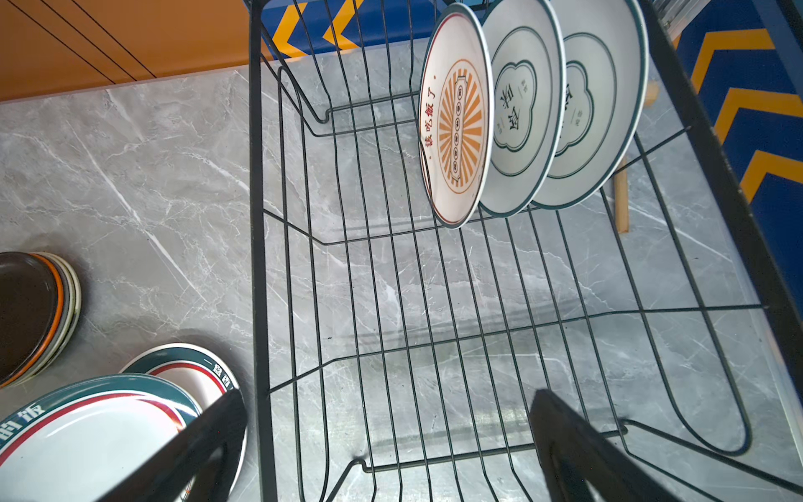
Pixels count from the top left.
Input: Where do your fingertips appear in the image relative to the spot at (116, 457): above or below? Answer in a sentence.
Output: The fingertips appear above the spot at (116, 457) in the image.
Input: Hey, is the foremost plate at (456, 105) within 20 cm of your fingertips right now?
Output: No
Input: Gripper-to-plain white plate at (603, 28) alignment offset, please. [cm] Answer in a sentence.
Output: The offset is 16.0 cm right and 12.7 cm up.
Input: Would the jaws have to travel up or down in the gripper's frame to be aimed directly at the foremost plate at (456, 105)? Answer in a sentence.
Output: In the end effector's frame, pointing straight at the foremost plate at (456, 105) requires the gripper to move up.
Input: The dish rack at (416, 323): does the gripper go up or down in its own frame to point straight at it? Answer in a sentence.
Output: To aim directly at the dish rack at (416, 323), the end effector must shift, in its own frame, down.
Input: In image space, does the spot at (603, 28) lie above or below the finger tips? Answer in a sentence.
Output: In the 2D image, the spot at (603, 28) is above the finger tips.
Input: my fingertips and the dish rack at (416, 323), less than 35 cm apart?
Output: Yes
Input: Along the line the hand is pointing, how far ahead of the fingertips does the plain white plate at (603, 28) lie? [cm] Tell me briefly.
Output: 18.9 cm.
